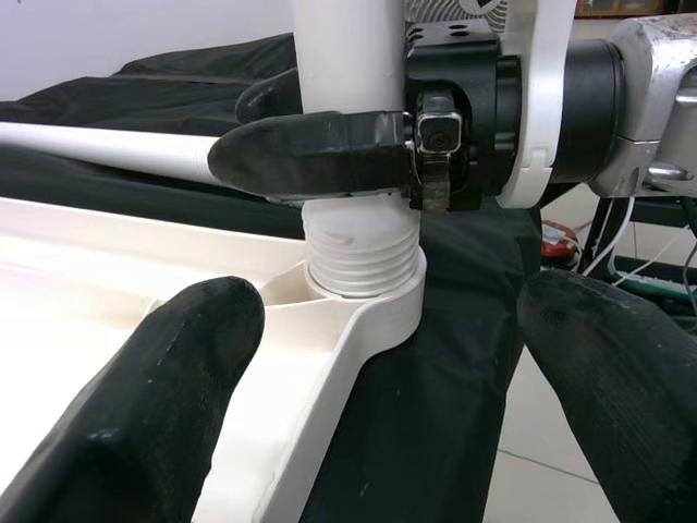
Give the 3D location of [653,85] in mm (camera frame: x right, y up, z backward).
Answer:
(83, 49, -121)

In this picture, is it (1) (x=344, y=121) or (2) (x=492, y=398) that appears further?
(2) (x=492, y=398)

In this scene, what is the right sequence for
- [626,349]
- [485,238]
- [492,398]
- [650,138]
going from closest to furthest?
[626,349] → [650,138] → [492,398] → [485,238]

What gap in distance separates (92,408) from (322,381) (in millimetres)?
114

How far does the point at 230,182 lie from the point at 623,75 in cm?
12.8

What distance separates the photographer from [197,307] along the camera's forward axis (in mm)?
77

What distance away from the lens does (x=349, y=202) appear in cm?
16.5

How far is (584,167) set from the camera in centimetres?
14.0

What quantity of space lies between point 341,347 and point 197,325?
111 mm

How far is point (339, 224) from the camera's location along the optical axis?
176 mm

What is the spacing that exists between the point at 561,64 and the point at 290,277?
0.512 ft

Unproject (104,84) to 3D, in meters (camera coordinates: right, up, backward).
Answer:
(-0.343, 0.245, -0.595)

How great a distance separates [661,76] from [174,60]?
69.0 cm

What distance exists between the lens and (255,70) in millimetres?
646

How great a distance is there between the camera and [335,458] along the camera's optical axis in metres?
0.18

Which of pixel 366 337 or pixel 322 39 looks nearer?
pixel 322 39

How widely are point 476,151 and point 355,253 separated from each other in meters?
0.07

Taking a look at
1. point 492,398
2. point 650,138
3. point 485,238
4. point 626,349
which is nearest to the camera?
point 626,349

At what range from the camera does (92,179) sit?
36.2 cm

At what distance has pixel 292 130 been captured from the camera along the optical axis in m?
0.14

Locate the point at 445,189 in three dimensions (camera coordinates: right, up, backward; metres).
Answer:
(0.030, 0.024, -0.145)

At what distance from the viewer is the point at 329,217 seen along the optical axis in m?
0.17

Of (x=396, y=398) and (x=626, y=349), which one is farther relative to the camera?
(x=396, y=398)
